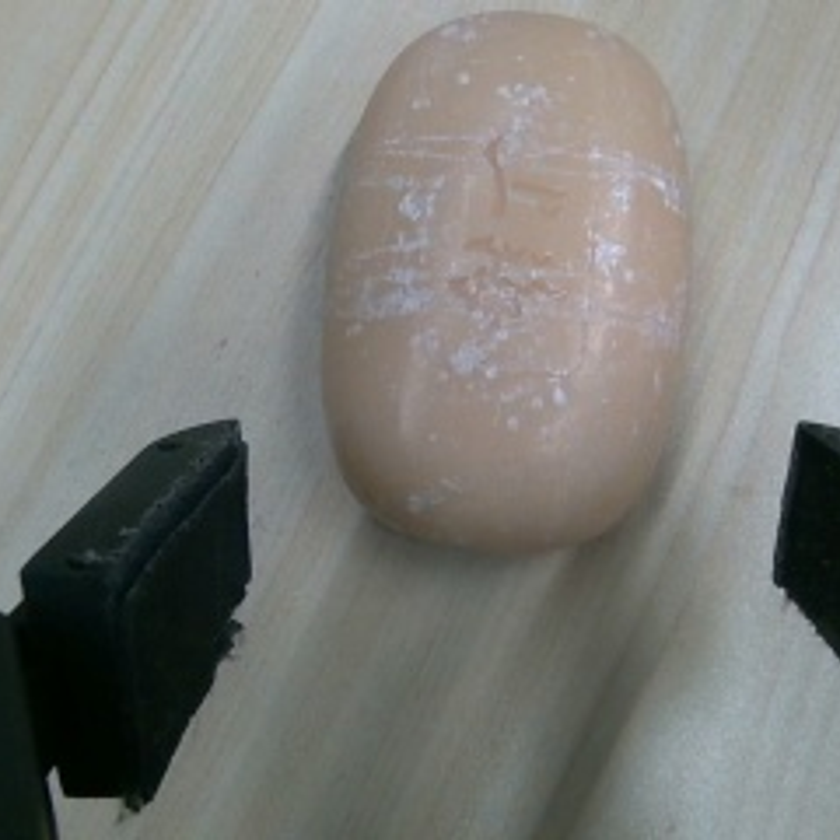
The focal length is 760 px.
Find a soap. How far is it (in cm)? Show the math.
Pixel: (505, 281)
Opposite edges: (330, 269), (683, 296)
Apparent size = √((683 - 330)² + (296 - 269)²) = 354 px
Physical size ≈ 5.5 cm
Depth = focal length × physical size / apparent size = 760 × 5.5 / 354 = 11.8 cm
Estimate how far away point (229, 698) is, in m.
0.130
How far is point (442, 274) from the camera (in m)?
0.114
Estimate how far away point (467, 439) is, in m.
0.110
